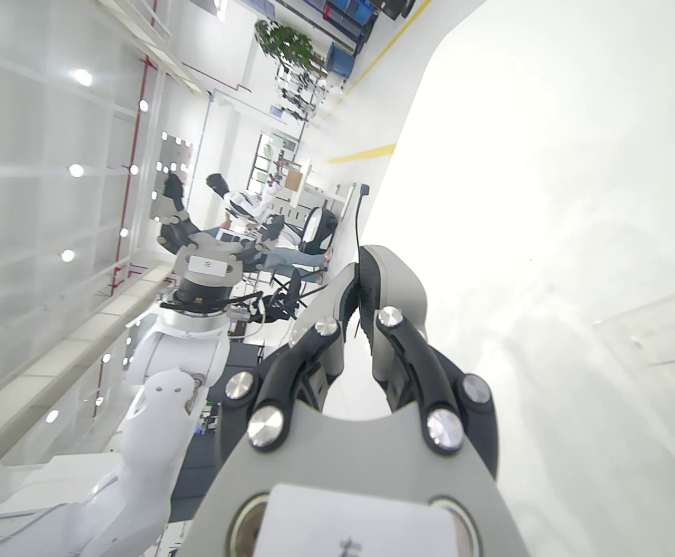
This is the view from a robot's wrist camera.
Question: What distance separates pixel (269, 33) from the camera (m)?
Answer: 4.19 m

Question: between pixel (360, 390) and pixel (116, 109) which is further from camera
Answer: pixel (116, 109)

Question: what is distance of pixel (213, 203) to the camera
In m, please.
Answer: 5.94 m

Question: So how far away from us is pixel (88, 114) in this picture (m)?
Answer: 4.13 m

